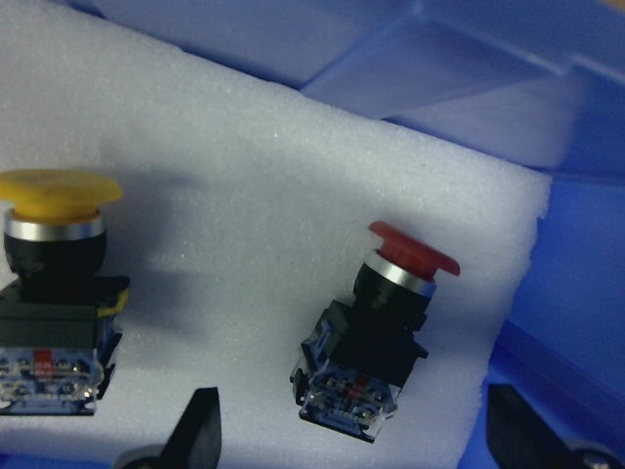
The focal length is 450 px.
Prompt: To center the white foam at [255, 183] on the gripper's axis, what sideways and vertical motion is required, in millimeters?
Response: left: 36mm / up: 76mm

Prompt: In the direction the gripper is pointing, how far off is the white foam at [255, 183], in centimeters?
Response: approximately 2.5cm

